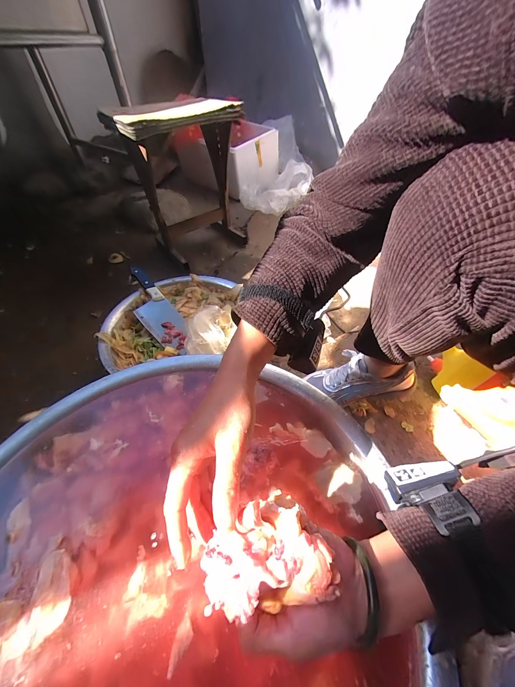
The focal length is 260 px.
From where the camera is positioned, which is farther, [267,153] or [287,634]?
[267,153]

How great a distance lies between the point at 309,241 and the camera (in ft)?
0.919

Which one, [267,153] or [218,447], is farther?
[267,153]

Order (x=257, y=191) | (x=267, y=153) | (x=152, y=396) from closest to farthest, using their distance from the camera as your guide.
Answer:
1. (x=152, y=396)
2. (x=257, y=191)
3. (x=267, y=153)

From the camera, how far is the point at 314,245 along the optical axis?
11.02 inches

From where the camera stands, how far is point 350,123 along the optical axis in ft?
4.415

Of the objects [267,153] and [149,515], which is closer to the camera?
[149,515]

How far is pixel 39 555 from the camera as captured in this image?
0.291 m

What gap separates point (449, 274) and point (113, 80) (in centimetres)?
141.6

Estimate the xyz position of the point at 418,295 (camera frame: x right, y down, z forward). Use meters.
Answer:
(0.146, -0.044, 0.234)

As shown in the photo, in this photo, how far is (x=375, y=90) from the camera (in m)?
1.293

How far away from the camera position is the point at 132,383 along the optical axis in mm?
428

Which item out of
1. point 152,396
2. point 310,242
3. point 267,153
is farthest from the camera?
point 267,153

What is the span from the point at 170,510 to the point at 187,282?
615 millimetres

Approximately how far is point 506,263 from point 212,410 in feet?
0.797

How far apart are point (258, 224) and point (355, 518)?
115.0 cm

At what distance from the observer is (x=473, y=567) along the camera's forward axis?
19.1 cm

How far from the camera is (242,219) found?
48.93 inches

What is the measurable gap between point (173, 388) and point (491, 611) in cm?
41.5

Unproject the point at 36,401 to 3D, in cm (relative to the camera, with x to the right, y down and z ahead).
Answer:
(-50.2, 13.3, 60.6)

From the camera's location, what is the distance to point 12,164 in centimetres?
116.5

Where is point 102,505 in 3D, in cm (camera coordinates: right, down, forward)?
(-19.6, 20.6, 33.3)

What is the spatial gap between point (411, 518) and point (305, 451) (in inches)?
6.18
